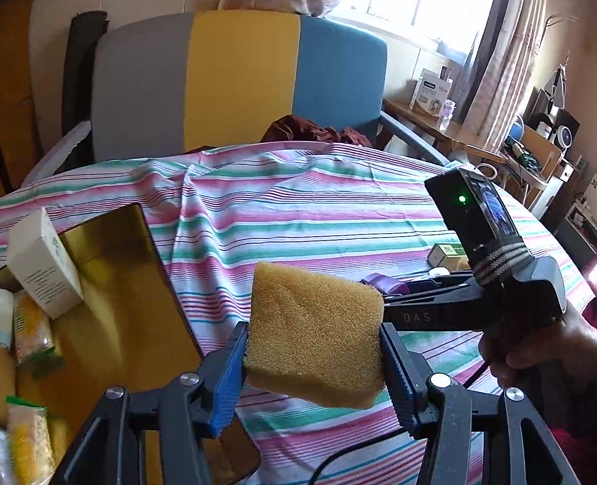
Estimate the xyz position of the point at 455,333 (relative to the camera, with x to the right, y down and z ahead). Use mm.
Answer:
(179, 103, 254)

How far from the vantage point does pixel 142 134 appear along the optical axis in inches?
30.38

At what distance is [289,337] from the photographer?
110mm

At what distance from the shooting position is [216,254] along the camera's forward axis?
0.904 ft

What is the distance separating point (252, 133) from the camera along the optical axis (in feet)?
2.93

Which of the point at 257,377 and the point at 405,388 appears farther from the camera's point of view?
the point at 257,377

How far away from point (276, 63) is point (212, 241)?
2.588 ft

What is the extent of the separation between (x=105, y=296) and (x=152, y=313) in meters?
0.07

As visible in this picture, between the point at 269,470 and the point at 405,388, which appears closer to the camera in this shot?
the point at 405,388

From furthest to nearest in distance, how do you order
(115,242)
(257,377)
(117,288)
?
(115,242)
(117,288)
(257,377)

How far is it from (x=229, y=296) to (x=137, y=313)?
9.7cm

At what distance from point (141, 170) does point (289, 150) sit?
27.4 cm

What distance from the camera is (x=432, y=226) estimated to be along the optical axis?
41.5 centimetres

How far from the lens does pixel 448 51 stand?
3.589ft

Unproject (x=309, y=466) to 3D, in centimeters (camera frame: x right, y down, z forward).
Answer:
(0.5, 16.2, 14.3)

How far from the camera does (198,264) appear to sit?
270mm

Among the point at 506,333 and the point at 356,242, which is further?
the point at 356,242

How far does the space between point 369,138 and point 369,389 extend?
1.08m

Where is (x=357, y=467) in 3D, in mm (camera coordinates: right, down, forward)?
(42, 169, 143)

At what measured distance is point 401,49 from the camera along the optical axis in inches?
41.46

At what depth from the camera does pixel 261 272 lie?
0.420ft

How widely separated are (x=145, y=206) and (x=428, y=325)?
1.215 ft

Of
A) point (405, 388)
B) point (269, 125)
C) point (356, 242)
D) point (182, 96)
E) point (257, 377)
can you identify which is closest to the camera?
point (405, 388)
